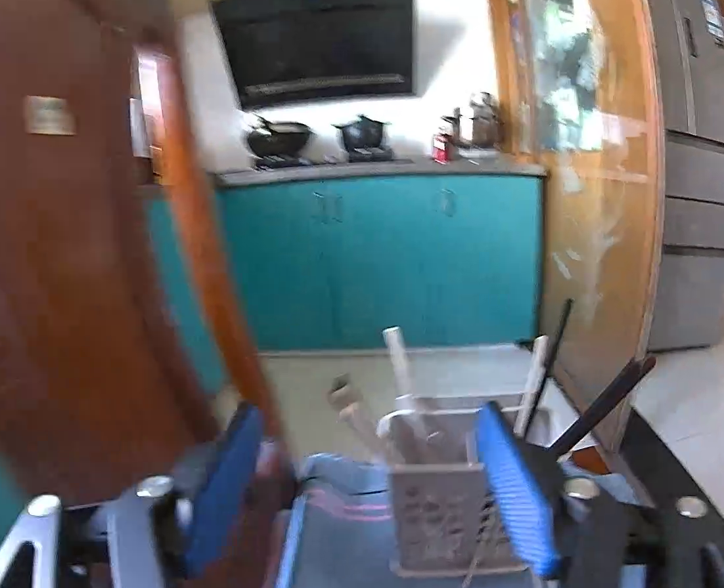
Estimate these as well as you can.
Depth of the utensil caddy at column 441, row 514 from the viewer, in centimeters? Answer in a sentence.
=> The distance between the lens and the utensil caddy at column 441, row 514 is 28.0 cm.
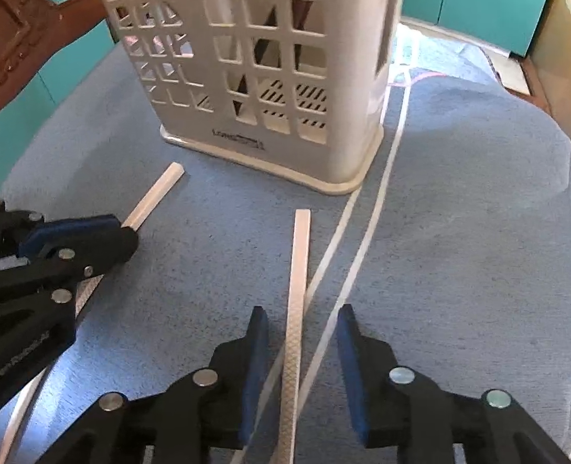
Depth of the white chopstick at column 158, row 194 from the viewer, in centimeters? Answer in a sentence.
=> The distance between the lens and the white chopstick at column 158, row 194 is 17.6 cm.
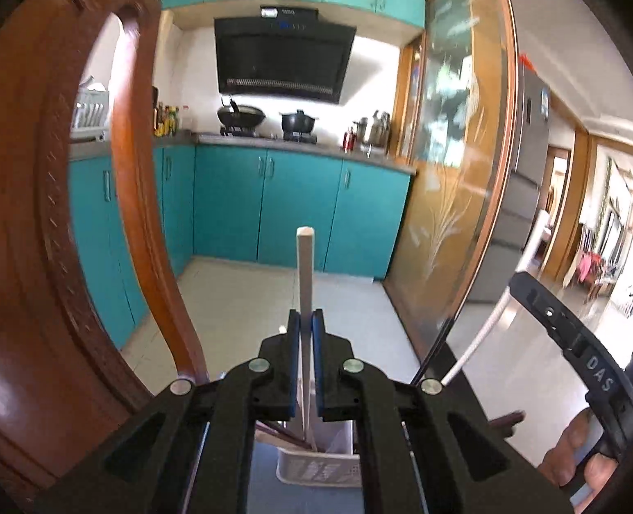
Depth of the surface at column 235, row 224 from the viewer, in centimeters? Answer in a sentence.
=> The distance between the lens and the surface at column 235, row 224 is 144.5 cm.
